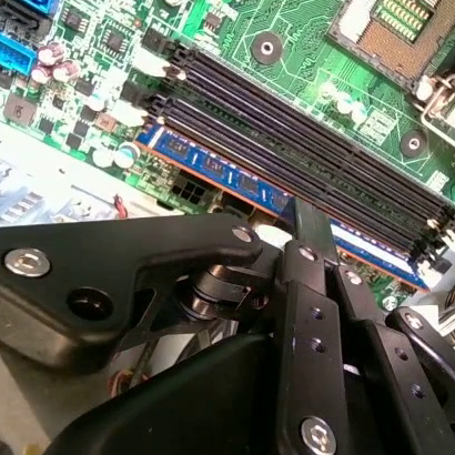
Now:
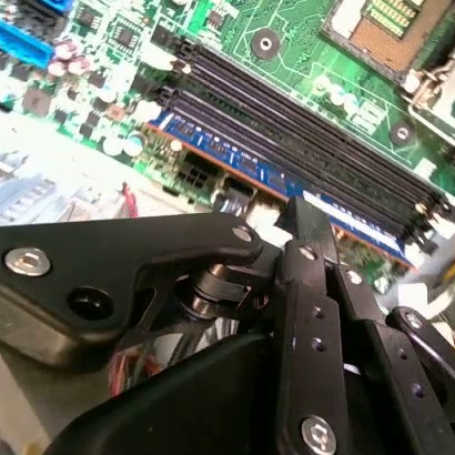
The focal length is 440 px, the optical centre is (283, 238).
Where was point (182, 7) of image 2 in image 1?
[176, 8]
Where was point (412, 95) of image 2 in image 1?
[424, 104]
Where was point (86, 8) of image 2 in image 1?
[71, 9]
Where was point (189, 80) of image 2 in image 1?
[184, 87]
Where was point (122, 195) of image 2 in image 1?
[114, 208]
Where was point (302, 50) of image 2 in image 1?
[306, 55]
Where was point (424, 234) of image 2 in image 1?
[436, 251]
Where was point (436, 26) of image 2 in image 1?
[452, 29]
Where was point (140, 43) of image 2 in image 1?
[131, 48]
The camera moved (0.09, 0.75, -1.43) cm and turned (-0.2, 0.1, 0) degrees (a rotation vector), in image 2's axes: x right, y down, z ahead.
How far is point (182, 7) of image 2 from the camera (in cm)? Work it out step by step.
Match in image 1: (176, 8)
Lens distortion: small
Corrected for the turn = (176, 8) rotated by (0.2, -0.1, 0) degrees = (175, 6)
Shift in x = 175 - 182 = -7 px, too small to triangulate
Estimated depth ≈ 17.9 cm
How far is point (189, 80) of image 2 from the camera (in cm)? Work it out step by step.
Match in image 1: (184, 87)
Lens distortion: small
Corrected for the turn = (184, 87) rotated by (0.2, -0.1, 0) degrees = (183, 85)
Shift in x = 183 - 189 = -6 px, too small to triangulate
Estimated depth ≈ 18.7 cm
